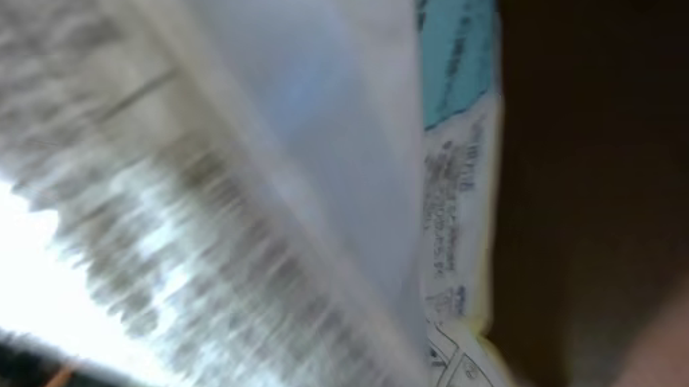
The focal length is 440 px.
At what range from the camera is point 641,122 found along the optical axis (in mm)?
91

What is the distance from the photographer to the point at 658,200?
0.323 ft

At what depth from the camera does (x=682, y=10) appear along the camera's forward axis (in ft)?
0.26

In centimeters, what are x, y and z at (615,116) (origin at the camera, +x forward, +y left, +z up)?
(9.2, -5.5, 1.6)

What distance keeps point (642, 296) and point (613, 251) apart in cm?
1.5

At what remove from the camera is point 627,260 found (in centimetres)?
10.9

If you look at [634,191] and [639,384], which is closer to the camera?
[634,191]

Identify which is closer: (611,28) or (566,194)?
(611,28)

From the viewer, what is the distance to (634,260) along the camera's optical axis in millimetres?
108

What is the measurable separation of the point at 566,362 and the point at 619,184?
6.3 centimetres

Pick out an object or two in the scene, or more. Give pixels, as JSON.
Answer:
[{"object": "packet", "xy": [288, 171]}]

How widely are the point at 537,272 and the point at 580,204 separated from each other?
0.080 feet

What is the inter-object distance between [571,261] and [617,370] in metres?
0.04

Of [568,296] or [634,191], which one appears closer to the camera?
[634,191]

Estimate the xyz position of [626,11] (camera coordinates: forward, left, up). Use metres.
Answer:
(0.082, -0.050, 0.032)

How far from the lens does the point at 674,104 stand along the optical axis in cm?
8.7

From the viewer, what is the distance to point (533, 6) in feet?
0.29

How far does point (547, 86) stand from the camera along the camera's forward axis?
95mm
